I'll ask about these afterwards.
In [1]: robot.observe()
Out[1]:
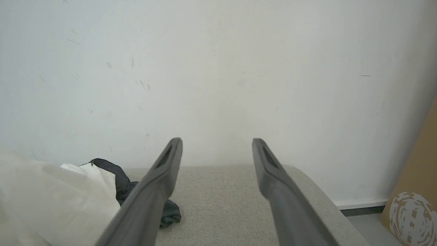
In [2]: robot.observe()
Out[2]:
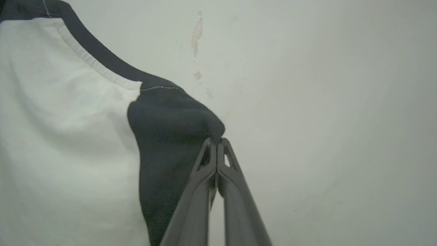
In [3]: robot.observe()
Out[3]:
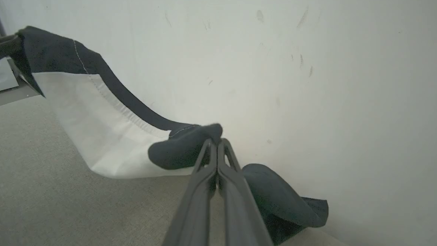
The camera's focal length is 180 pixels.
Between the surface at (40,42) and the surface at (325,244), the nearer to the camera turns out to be the surface at (40,42).
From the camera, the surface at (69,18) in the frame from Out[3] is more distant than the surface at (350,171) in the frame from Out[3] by 26.8 centimetres.
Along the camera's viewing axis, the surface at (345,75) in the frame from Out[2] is 33.4 centimetres out.
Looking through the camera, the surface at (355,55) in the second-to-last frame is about 33.5 centimetres away.
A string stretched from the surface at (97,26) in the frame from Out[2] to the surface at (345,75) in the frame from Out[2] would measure 58.1 centimetres.
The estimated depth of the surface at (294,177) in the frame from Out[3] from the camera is 37.2 centimetres.
